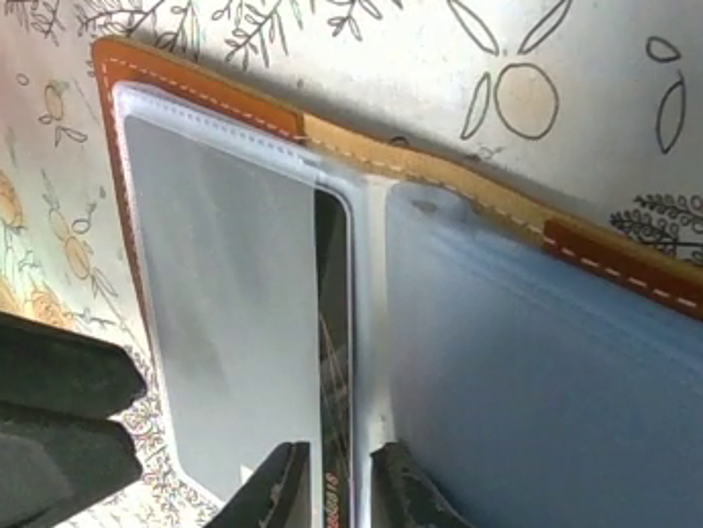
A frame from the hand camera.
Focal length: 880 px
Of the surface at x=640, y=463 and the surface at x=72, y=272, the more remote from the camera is the surface at x=72, y=272.
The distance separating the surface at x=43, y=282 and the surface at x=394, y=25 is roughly 17 cm.
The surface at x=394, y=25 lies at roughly 12 cm from the camera.
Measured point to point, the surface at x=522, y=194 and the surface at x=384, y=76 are 3 cm apart.
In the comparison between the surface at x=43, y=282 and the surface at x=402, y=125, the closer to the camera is the surface at x=402, y=125.
